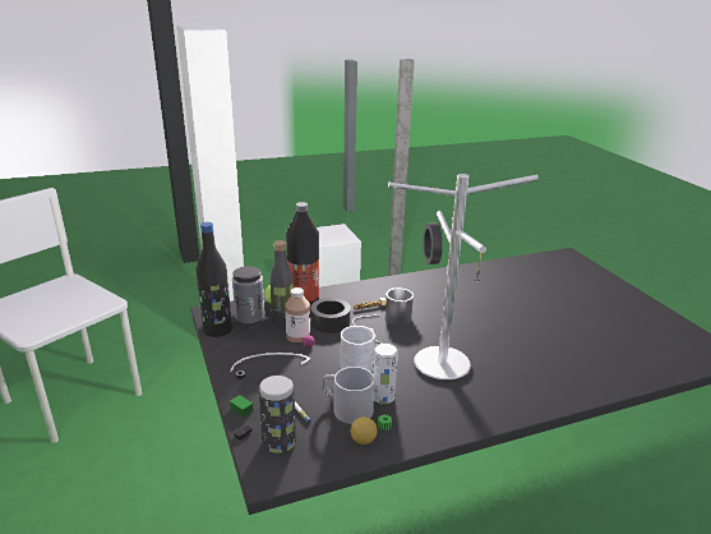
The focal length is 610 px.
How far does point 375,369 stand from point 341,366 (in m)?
0.162

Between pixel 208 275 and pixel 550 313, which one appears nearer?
pixel 208 275

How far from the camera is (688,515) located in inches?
83.01

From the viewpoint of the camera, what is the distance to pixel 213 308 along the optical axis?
154.8 cm

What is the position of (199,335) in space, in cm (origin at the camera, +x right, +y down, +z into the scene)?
(-40.8, 18.1, 159.2)

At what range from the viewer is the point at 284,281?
1587mm

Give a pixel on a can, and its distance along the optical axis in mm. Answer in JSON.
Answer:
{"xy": [384, 373], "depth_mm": 1309}

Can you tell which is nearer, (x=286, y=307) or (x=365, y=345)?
(x=365, y=345)

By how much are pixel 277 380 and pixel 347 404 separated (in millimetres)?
176

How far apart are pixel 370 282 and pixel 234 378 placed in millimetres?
600

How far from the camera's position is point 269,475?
115.4cm

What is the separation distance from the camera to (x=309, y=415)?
4.308 feet

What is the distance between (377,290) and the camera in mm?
1833

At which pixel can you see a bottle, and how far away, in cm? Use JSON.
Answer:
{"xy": [280, 284], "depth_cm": 158.8}

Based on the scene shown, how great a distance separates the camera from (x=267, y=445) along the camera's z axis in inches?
47.26

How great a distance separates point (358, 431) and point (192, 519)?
3.814 ft

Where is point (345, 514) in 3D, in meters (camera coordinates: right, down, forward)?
(-0.037, 0.872, 2.095)

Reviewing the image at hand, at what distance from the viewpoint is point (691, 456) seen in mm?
2376

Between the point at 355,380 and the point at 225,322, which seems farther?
the point at 225,322
